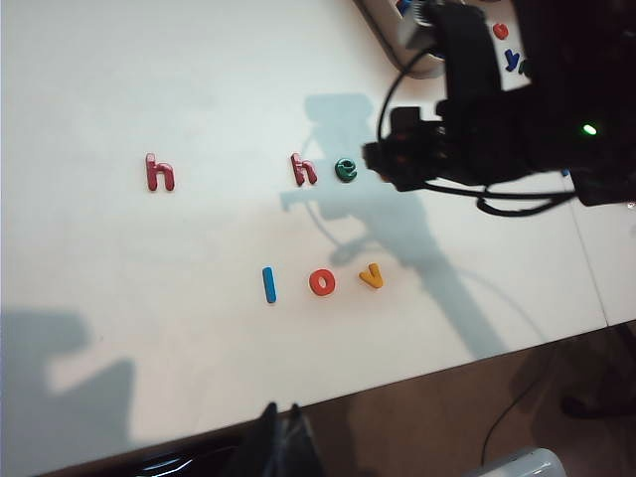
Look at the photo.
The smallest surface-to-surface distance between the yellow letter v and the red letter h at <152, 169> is 18.9 cm.
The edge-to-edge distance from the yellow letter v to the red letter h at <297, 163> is 9.8 cm.
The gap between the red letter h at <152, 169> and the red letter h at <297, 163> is 11.2 cm.
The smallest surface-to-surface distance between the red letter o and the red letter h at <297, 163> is 8.6 cm.
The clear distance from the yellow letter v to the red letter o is 2.8 cm.
